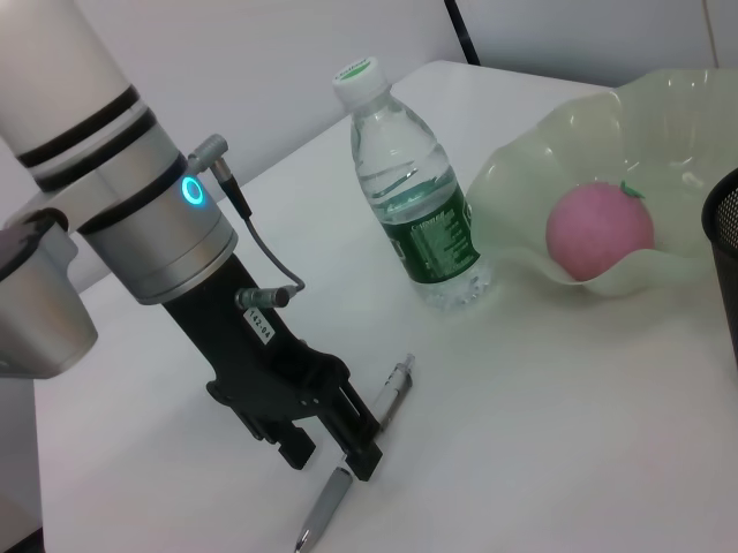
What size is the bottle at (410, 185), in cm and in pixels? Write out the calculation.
Physical size ≈ 17.8 cm
Opposite edges: (350, 64), (469, 301)
Size in the image = √((469 - 350)² + (301 - 64)²) = 265 px
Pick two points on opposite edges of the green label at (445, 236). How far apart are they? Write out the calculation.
Physical size ≈ 5.2 cm
Opposite edges: (401, 260), (470, 223)
Size in the image = √((470 - 401)² + (260 - 223)²) = 78 px
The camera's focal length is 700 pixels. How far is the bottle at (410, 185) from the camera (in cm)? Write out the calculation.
Distance = focal length · physical size / size in the image = 700 · 17.8 / 265 = 47.0 cm
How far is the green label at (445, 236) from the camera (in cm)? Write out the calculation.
Distance = focal length · physical size / size in the image = 700 · 5.2 / 78 = 46.7 cm
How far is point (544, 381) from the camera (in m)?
0.406
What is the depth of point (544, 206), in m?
0.512
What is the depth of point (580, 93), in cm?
65.1
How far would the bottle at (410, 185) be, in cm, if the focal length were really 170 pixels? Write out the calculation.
Distance = focal length · physical size / size in the image = 170 · 17.8 / 265 = 11.4 cm
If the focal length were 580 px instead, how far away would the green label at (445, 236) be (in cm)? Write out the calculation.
Distance = focal length · physical size / size in the image = 580 · 5.2 / 78 = 38.7 cm
